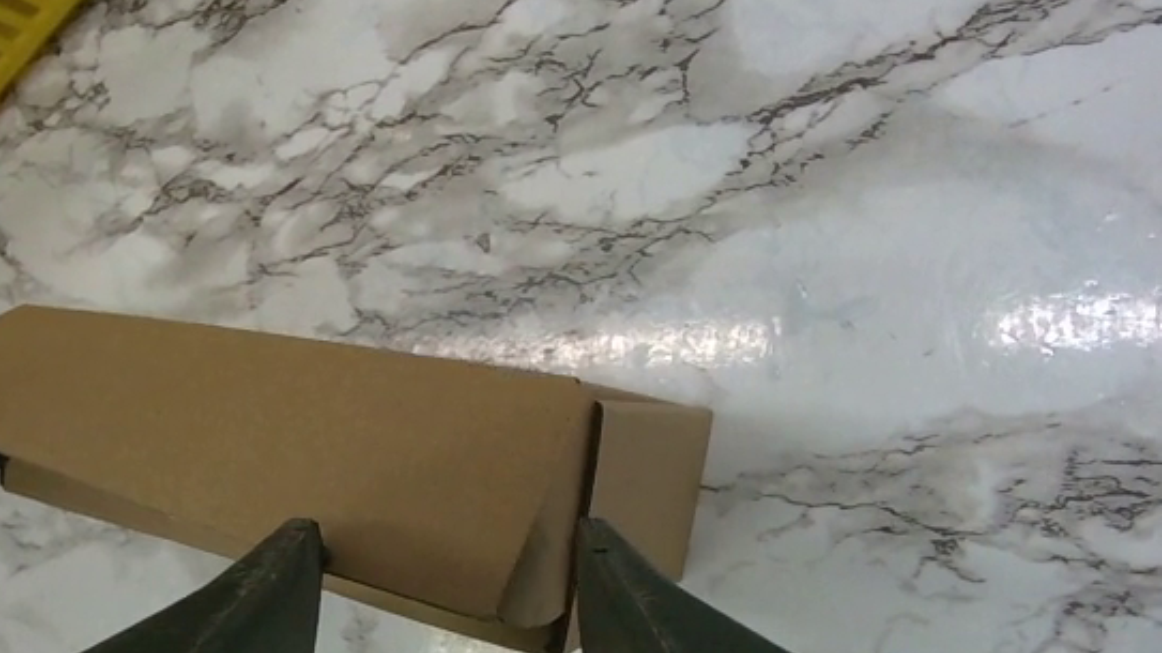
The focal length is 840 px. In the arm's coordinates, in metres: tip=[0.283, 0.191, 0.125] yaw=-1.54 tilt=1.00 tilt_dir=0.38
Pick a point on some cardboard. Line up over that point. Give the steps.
Cardboard: at (446, 478)
Where the gripper would land: (448, 541)
Gap right in the picture ≈ -0.003 m
Gap up in the picture ≈ 0.011 m
Picture right, in the arm's axes = (cos(yaw), sin(yaw)) = (cos(-1.54), sin(-1.54)) = (0.031, -1.000)
Picture up, in the arm's axes = (-sin(yaw), cos(yaw)) = (1.000, 0.031)
Move = gap right × picture right + gap up × picture up = -0.003 × (0.031, -1.000) + 0.011 × (1.000, 0.031) = (0.011, 0.003) m
Goal = tip + move = (0.283, 0.191) + (0.011, 0.003) = (0.294, 0.194) m
Distance to move = √(0.011² + 0.003²) = 0.011 m
Lined up to begin with (within 0.02 m)? 0.011 < 0.02, so yes
